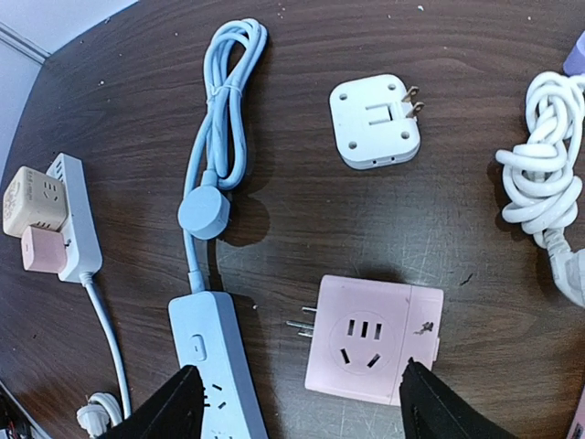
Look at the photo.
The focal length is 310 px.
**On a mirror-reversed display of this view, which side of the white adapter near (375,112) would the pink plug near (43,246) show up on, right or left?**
right

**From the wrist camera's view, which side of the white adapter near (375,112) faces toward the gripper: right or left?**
left

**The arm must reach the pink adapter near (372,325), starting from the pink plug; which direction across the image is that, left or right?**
right

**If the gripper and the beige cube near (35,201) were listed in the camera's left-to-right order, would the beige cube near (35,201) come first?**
yes

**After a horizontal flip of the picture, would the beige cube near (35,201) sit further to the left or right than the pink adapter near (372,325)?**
right

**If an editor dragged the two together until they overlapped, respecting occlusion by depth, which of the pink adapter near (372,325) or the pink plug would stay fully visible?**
the pink adapter

